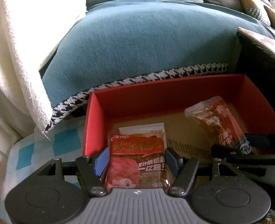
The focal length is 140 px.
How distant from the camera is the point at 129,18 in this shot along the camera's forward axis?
0.542 feet

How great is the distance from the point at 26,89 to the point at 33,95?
0.013m

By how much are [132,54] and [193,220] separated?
0.181 metres

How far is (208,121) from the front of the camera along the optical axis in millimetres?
150

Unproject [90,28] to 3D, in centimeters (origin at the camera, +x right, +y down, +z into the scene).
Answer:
(-6.7, -12.2, 16.2)

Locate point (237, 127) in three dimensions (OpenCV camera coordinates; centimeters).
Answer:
(13.8, 1.9, 14.9)

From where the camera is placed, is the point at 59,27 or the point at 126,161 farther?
the point at 59,27

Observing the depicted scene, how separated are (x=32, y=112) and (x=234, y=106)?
352mm

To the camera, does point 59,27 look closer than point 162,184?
No

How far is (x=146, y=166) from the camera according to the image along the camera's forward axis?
0.137 meters

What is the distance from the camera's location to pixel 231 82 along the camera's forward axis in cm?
19.9

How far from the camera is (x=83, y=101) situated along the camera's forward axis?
7.74 inches

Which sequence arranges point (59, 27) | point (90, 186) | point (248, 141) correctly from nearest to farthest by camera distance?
1. point (90, 186)
2. point (248, 141)
3. point (59, 27)

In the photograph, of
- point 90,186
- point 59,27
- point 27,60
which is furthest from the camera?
point 59,27

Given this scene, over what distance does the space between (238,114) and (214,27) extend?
172 millimetres

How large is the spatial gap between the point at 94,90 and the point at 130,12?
14.3cm

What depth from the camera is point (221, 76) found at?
0.190 metres

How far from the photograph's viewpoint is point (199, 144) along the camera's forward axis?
0.189m

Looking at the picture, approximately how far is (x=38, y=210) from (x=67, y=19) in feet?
1.047

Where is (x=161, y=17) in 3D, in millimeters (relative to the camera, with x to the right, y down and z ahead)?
(37, -145, 170)

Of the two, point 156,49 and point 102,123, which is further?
point 102,123

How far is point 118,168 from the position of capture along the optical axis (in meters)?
0.136

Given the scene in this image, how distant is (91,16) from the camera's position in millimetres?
238
